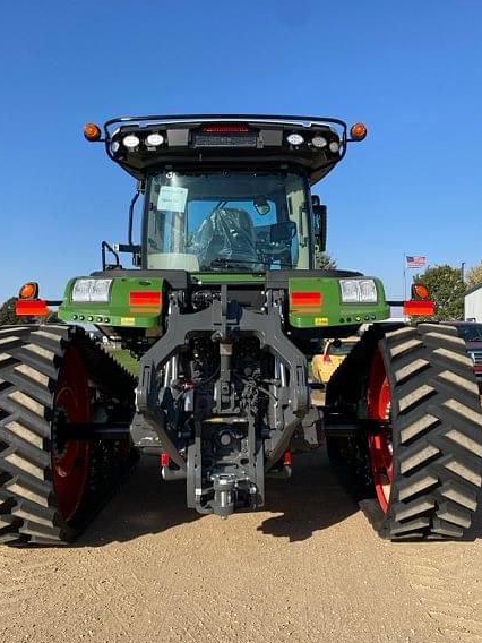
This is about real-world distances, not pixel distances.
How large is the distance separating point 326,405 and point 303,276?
9.54 feet

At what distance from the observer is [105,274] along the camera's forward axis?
4.82 m

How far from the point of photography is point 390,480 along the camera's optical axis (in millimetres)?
4700

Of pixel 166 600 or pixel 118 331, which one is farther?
pixel 118 331

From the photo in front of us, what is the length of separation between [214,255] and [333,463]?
2903 mm

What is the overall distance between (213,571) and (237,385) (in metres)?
1.24

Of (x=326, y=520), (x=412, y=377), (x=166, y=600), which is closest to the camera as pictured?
(x=166, y=600)

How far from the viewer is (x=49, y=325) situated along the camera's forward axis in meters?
4.64

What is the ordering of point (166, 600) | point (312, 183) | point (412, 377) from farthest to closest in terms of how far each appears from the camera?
point (312, 183) > point (412, 377) > point (166, 600)

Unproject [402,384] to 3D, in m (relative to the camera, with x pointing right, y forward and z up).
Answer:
(1.10, 4.30, -0.43)

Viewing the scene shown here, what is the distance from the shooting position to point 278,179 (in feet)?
18.4

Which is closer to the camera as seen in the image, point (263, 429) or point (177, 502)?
point (263, 429)

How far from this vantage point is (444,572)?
13.1ft

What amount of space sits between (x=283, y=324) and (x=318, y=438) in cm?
97

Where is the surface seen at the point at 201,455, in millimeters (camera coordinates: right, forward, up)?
(-256, 4144, -879)

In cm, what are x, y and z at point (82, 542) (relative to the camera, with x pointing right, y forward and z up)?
(-116, 462, -162)

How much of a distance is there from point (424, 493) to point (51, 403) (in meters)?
2.54

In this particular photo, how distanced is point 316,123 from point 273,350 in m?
2.24

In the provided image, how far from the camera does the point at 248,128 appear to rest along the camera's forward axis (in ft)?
17.3

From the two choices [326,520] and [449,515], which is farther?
[326,520]

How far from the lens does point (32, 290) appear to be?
16.2 ft

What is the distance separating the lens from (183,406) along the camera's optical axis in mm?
4285

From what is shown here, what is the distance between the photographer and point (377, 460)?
530 cm
